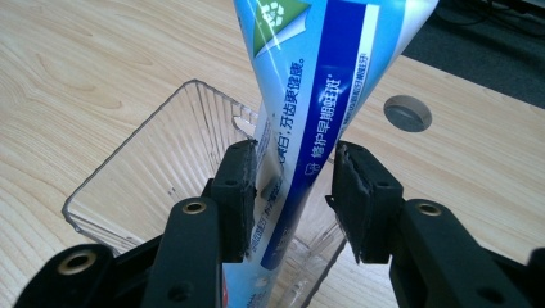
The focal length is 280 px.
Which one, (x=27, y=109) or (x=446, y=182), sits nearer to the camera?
(x=446, y=182)

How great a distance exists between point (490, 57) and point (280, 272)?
1.582 meters

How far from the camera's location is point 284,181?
0.281 ft

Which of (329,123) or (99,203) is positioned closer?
(329,123)

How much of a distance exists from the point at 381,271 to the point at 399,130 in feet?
0.457

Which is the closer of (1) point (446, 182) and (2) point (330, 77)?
(2) point (330, 77)

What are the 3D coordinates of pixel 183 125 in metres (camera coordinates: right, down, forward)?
(-0.051, -0.016, 0.159)

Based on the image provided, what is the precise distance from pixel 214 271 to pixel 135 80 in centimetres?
30.7

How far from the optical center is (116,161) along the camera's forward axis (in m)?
0.133

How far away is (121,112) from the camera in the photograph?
28.2cm

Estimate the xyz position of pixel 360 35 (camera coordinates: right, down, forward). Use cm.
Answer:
(2.2, -2.9, 6.8)

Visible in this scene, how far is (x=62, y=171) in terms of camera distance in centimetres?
24.7

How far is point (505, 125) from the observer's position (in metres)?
0.284

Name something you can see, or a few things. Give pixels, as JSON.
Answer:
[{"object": "clear plastic container", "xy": [129, 186]}]

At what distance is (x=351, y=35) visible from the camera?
0.224ft

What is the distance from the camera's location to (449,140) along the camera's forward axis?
0.895ft

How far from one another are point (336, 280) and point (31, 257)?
0.230m

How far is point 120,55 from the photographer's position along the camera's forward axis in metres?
0.324
